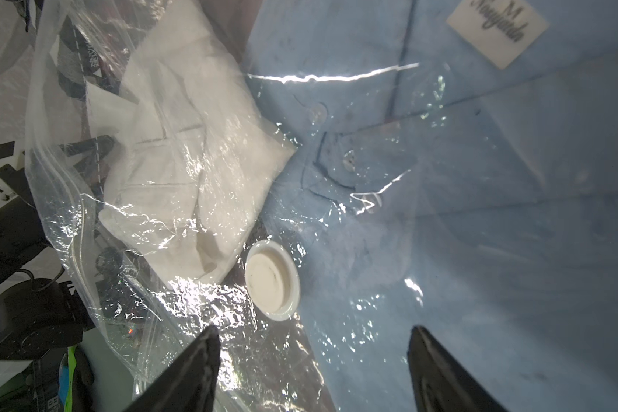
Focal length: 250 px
The blue shirt @ x=522, y=219 is, relative to the gripper in this image, on the right.
The vertical direction in the picture that takes the white neck label @ x=496, y=21 to the blue shirt @ x=522, y=219 is down.
Looking at the gripper, you'd find the white neck label @ x=496, y=21 off to the right in this shot.
